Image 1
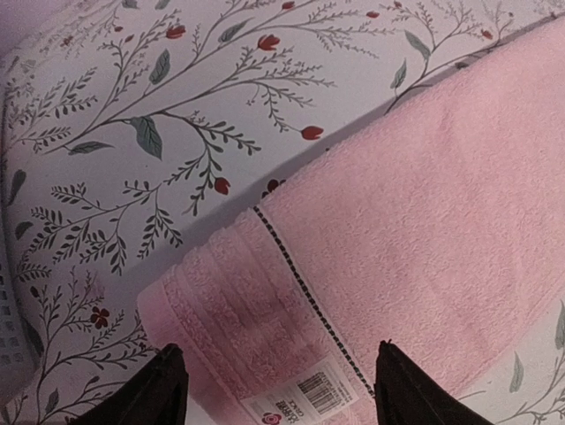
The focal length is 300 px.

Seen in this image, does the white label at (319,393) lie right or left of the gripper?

Right

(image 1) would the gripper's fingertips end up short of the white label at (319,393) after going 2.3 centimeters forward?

No

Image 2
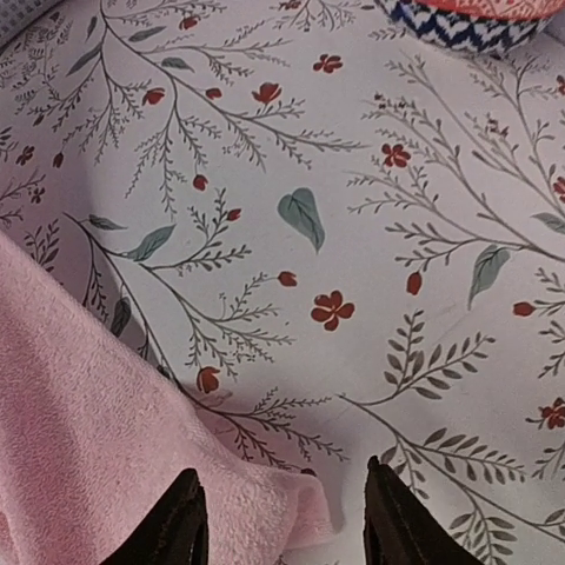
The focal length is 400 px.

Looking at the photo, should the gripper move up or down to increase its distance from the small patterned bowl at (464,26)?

Down

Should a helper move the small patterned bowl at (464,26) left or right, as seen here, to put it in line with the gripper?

Left

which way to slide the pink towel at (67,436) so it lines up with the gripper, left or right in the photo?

Right

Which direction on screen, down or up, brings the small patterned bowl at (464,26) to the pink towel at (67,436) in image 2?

Down

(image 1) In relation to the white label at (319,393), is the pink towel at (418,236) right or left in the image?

Right

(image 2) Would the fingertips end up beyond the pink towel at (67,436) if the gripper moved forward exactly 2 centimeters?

No

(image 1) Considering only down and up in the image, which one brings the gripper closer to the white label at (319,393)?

Down

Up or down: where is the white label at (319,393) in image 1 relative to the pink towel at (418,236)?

Down

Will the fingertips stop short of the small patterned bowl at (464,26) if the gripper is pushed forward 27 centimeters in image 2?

No

